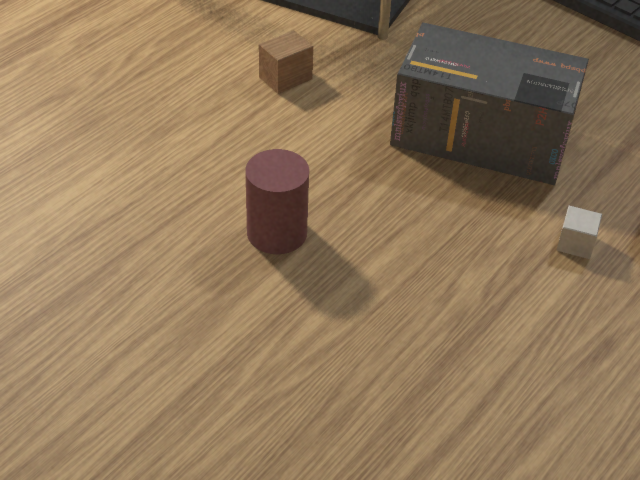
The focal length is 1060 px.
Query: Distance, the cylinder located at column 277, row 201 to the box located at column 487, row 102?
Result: Roughly 17.6 cm.
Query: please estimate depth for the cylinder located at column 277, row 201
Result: Roughly 70.0 cm.
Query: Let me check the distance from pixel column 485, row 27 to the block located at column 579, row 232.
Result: Roughly 27.7 cm.
